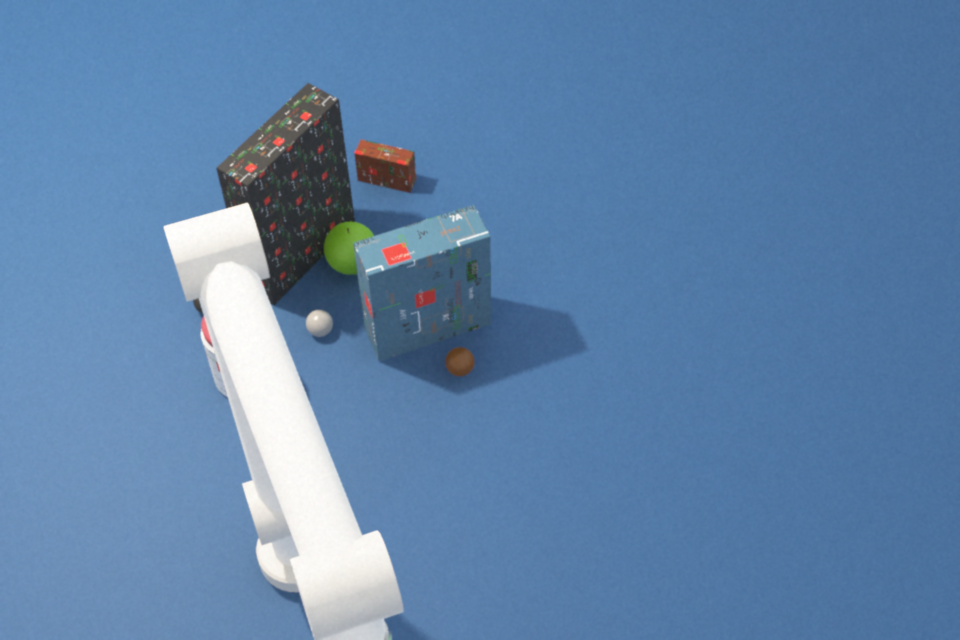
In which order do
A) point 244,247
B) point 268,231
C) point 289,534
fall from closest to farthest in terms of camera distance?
point 244,247, point 289,534, point 268,231

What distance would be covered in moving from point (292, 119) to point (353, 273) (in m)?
0.28

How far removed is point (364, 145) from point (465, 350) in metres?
0.41

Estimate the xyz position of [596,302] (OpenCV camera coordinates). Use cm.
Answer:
(17.6, -2.6, 220.1)

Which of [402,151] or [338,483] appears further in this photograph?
[402,151]

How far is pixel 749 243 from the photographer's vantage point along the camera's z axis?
226.1 cm

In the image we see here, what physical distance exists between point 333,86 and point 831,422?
1002 mm

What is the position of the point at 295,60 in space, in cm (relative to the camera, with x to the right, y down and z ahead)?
(-31.7, -44.6, 250.1)

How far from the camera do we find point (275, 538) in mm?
1818

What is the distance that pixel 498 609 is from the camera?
1.92 metres

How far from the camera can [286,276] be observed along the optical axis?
2.19 m

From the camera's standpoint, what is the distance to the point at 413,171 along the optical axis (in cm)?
231.3

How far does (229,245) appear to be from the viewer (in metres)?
1.47

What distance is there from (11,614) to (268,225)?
0.63m

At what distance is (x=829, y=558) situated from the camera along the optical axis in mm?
1954

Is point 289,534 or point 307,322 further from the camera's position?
point 307,322

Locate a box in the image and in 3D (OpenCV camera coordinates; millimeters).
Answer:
(425, 282), at (-76, -52, 2032)

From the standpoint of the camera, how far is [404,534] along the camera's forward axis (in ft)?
6.50
